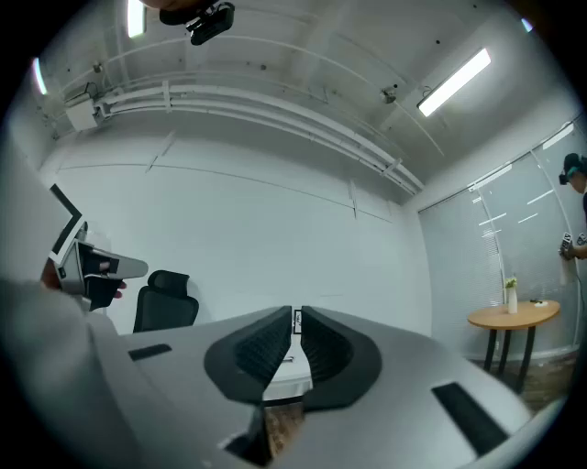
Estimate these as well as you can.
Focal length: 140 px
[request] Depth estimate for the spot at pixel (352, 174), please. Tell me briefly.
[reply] 2.10 m from the camera.
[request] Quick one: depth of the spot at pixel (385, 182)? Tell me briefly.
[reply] Estimated at 2.49 m.
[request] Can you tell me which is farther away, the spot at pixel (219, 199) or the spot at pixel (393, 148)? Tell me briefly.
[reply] That would be the spot at pixel (393, 148).
